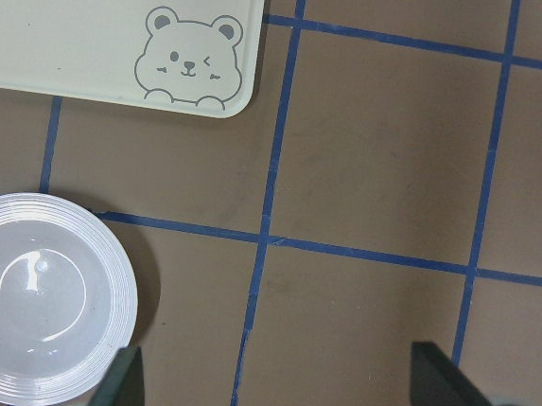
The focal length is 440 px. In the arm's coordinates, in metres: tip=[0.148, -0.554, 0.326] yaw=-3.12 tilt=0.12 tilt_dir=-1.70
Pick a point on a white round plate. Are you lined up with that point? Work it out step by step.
White round plate: at (36, 285)
Where the gripper would land: (248, 255)
Gap right in the image ≈ -0.233 m
Gap up in the image ≈ -0.026 m
Image right, in the arm's axes = (cos(yaw), sin(yaw)) = (cos(-3.12), sin(-3.12)) = (-1.000, -0.022)
Image up, in the arm's axes = (-sin(yaw), cos(yaw)) = (0.022, -1.000)
Move = gap right · image right + gap up · image up = -0.233 · (-1.000, -0.022) + (-0.026) · (0.022, -1.000) = (0.232, 0.031) m
Target = tip + move = (0.148, -0.554) + (0.232, 0.031) = (0.380, -0.523) m
Distance to move = √(0.232² + 0.031²) = 0.234 m
Lined up (within 0.02 m)? 0.234 ≥ 0.02, so no
